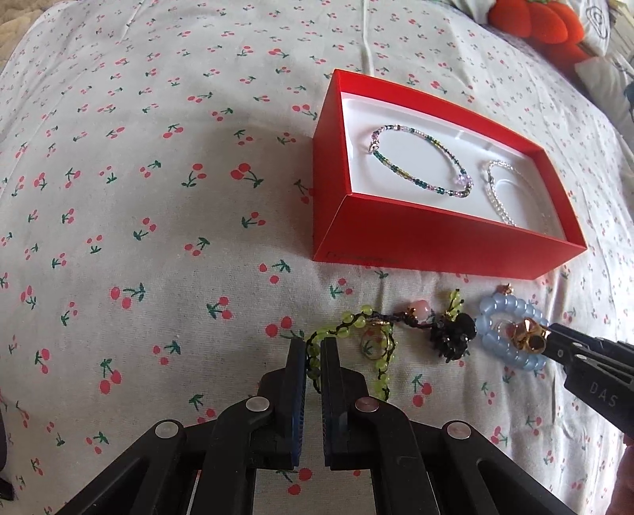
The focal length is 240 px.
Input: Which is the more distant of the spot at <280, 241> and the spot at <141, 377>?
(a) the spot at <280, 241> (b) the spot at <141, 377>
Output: a
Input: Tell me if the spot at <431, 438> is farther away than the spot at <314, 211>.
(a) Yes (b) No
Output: b
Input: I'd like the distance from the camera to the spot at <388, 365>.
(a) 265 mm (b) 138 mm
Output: b
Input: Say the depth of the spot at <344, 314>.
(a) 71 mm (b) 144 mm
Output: b
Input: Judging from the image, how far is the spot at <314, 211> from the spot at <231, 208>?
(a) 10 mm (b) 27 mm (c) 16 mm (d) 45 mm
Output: d
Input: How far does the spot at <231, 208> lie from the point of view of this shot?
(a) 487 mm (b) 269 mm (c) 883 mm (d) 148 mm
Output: d
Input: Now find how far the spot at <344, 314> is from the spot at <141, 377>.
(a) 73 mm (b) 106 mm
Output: b
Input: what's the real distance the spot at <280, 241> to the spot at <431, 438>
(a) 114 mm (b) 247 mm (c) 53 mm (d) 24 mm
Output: a
